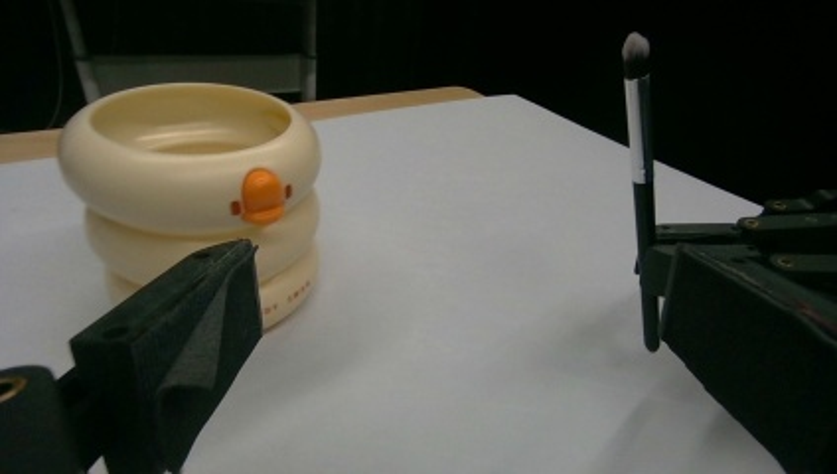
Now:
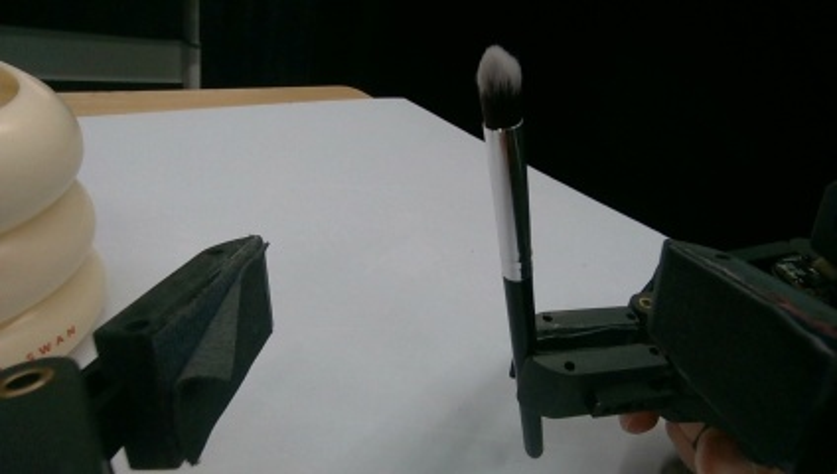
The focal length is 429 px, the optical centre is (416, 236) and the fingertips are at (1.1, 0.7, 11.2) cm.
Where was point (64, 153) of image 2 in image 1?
[315, 161]
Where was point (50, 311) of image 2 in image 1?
[294, 271]
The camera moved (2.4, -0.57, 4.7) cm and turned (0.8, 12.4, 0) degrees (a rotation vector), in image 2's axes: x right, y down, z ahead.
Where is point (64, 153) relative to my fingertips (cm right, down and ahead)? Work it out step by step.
Same point in image 1: (315, 161)
Lens distortion: small
Without the rotation = (315, 161) rotated by (-0.8, -12.4, 0) degrees = (210, 161)
Parallax in x = 210 - 64 = 146 px
Pixels from centre = 210 - 416 = -206 px
Depth = (focal length * move right - pixels from centre * move ahead) / parallax = (429 * 2.4 - (-206) * 4.7) / 146 = (1029.6 - (-968.2)) / 146 = 1997.8 / 146 = 13.7 cm
Right of the camera: about -11.4 cm
Down from the camera: about -2.7 cm
Offset = (right, down, depth) - fingertips = (-11.4, -2.7, 13.7) - (1.1, 0.7, 11.2) = (-12.5, -3.4, 2.5) cm
Is that point where the fingertips would close? no
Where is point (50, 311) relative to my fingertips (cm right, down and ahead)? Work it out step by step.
Same point in image 1: (294, 271)
Lens distortion: small
Without the rotation = (294, 271) rotated by (-0.8, -12.4, 0) degrees = (185, 281)
Parallax in x = 185 - 50 = 135 px
Pixels from centre = 185 - 416 = -231 px
Depth = (focal length * move right - pixels from centre * move ahead) / parallax = (429 * 2.4 - (-231) * 4.7) / 135 = (1029.6 - (-1085.7)) / 135 = 2115.3 / 135 = 15.7 cm
Right of the camera: about -13.6 cm
Down from the camera: about 2.8 cm
Offset = (right, down, depth) - fingertips = (-13.6, 2.8, 15.7) - (1.1, 0.7, 11.2) = (-14.7, 2.1, 4.5) cm
Is that point where the fingertips would close? no
